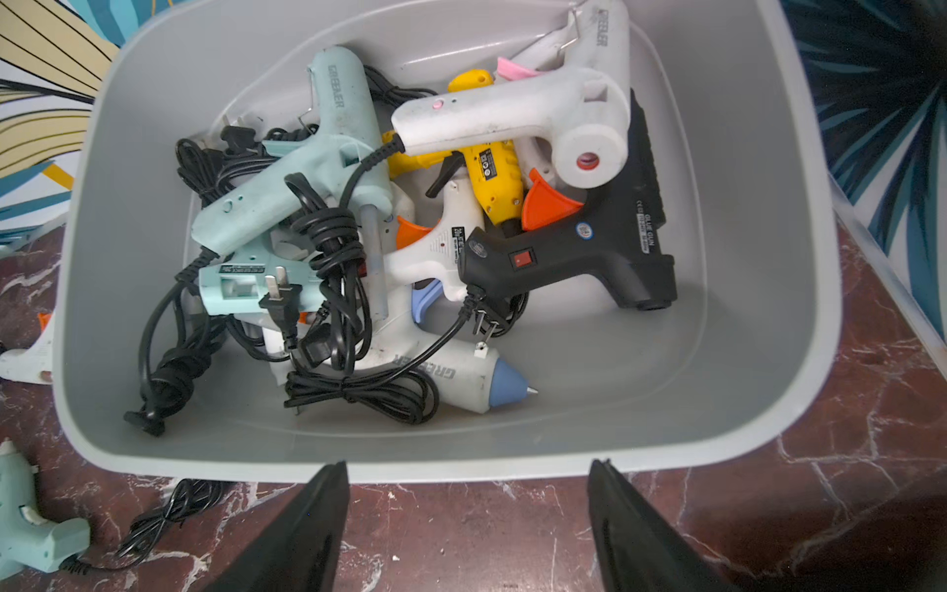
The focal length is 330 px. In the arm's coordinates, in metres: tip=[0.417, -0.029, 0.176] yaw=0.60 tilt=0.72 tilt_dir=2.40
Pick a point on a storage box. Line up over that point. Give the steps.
Storage box: at (672, 387)
Where the gripper would land: (501, 429)
Error right in the image ≈ 0.104 m
Error up in the image ≈ 0.022 m
Image right, in the arm's axes = (cos(yaw), sin(yaw)) = (cos(0.60), sin(0.60)) = (0.825, 0.565)
Image up, in the arm's axes = (-sin(yaw), cos(yaw)) = (-0.565, 0.825)
Move = error right × image right + error up × image up = 0.104 × (0.825, 0.565) + 0.022 × (-0.565, 0.825) = (0.073, 0.077) m
Goal = tip + move = (0.417, -0.029) + (0.073, 0.077) = (0.490, 0.048) m
Length of the move = √(0.073² + 0.077²) = 0.106 m
Lined up before the move (within 0.02 m)? 0.106 ≥ 0.02, so no
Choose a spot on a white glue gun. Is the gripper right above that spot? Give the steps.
White glue gun: at (570, 105)
Where the gripper would land: (501, 429)
Error right in the image ≈ 0.045 m
Error up in the image ≈ 0.167 m
Image right, in the arm's axes = (cos(yaw), sin(yaw)) = (cos(0.60), sin(0.60)) = (0.825, 0.565)
Image up, in the arm's axes = (-sin(yaw), cos(yaw)) = (-0.565, 0.825)
Move = error right × image right + error up × image up = 0.045 × (0.825, 0.565) + 0.167 × (-0.565, 0.825) = (-0.057, 0.163) m
Goal = tip + move = (0.417, -0.029) + (-0.057, 0.163) = (0.360, 0.134) m
Length of the move = √((-0.057)² + 0.163²) = 0.173 m
Lined up (within 0.02 m)? 0.173 ≥ 0.02, so no
